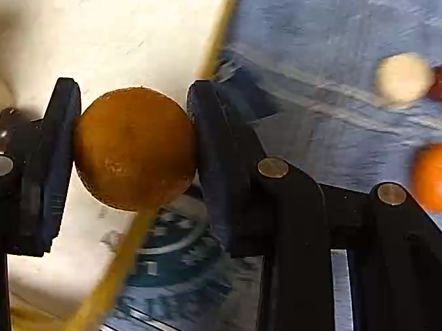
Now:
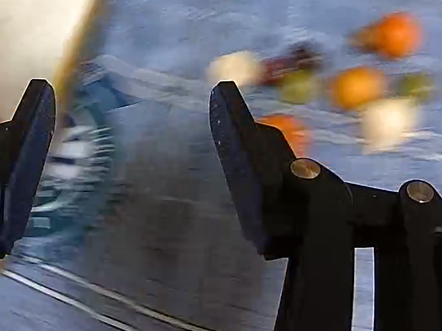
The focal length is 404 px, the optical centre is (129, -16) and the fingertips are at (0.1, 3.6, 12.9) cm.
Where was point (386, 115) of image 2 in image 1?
out of view
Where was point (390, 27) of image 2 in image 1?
out of view
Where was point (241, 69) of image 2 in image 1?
[408, 79]
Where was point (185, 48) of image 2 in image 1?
[333, 40]
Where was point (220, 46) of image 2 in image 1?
[375, 40]
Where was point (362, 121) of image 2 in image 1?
out of view
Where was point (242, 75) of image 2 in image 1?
[409, 86]
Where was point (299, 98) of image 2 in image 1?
out of view
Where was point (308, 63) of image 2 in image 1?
out of view
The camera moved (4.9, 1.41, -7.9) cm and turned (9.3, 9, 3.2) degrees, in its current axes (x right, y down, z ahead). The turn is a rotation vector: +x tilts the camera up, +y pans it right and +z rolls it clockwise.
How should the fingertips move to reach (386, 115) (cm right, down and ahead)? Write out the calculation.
In image 1: out of view, so can't triangulate
Depth by eye ≈ 20.2 cm
Right of the camera ≈ 15.7 cm
Down from the camera ≈ 8.0 cm
Offset = (right, down, depth) − fingertips = (15.7, 8.0, 20.2) − (0.1, 3.6, 12.9) = (15.6, 4.4, 7.3) cm
If I closed now, would that point be between the fingertips? no
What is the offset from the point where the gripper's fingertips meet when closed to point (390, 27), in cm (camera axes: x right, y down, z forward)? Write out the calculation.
In image 1: out of view, so can't triangulate
Depth by eye ≈ 25.6 cm
Right of the camera ≈ 19.5 cm
Down from the camera ≈ 3.2 cm
Offset = (right, down, depth) − fingertips = (19.5, 3.2, 25.6) − (0.1, 3.6, 12.9) = (19.4, -0.4, 12.7) cm
If I closed now, would that point be between the fingertips? no
